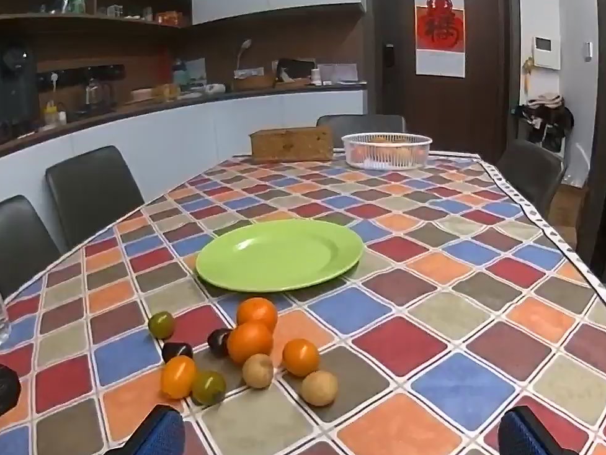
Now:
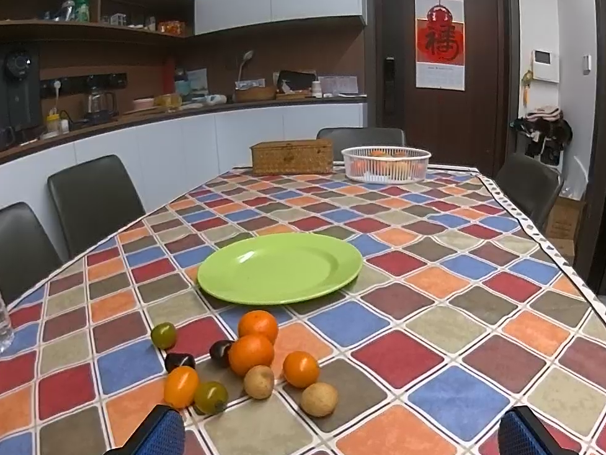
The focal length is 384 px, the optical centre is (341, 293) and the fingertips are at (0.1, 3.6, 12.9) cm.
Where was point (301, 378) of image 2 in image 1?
[301, 366]
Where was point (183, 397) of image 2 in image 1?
[181, 387]
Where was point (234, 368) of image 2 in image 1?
[232, 357]
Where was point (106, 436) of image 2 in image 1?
[103, 428]
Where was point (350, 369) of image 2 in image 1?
[351, 356]
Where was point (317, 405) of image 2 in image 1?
[317, 394]
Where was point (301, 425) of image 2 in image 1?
[302, 415]
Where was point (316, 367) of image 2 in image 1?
[316, 354]
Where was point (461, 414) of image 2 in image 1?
[466, 402]
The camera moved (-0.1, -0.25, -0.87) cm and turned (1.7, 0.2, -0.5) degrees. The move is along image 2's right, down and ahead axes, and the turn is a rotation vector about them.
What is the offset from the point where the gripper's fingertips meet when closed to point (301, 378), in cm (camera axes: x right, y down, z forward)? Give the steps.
In image 1: (301, 366)
Lens distortion: small
Corrected for the turn = (301, 366) rotated by (-1.7, -0.2, 0.5) degrees = (299, 378)
Disparity in x = 299 - 301 = -2 px, too small to triangulate
Depth by eye ≈ 30.8 cm
Right of the camera = (x - centre x) * depth / focal length = (301 - 341) * 30.8 / 384 = -3.2 cm
Down from the camera = (y - centre y) * depth / focal length = (378 - 293) * 30.8 / 384 = 6.8 cm
Offset = (right, down, depth) - fingertips = (-3.2, 6.8, 30.8) - (0.1, 3.6, 12.9) = (-3.3, 3.2, 17.9) cm
Would closing now pinch that exact spot? no
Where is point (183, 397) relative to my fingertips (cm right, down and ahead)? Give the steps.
In image 1: (181, 387)
Lens distortion: too large to triangulate
Depth by eye ≈ 28.6 cm
Right of the camera ≈ -12.9 cm
Down from the camera ≈ 8.5 cm
Offset = (right, down, depth) - fingertips = (-12.9, 8.5, 28.6) - (0.1, 3.6, 12.9) = (-13.0, 4.9, 15.7) cm
Would closing now pinch that exact spot? no
